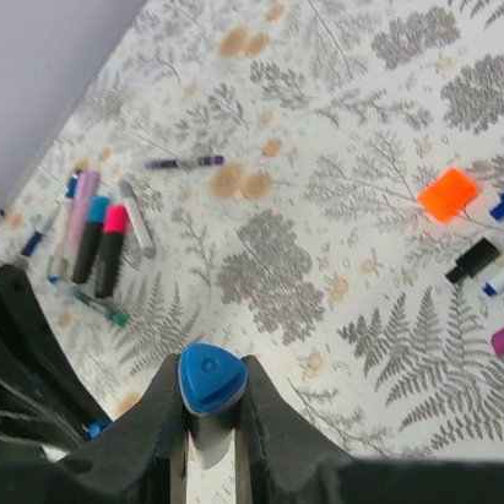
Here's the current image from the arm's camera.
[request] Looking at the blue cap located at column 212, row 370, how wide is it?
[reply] About 0.015 m
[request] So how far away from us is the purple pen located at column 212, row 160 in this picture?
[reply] About 0.531 m
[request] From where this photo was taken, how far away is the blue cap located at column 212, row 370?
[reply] About 0.118 m
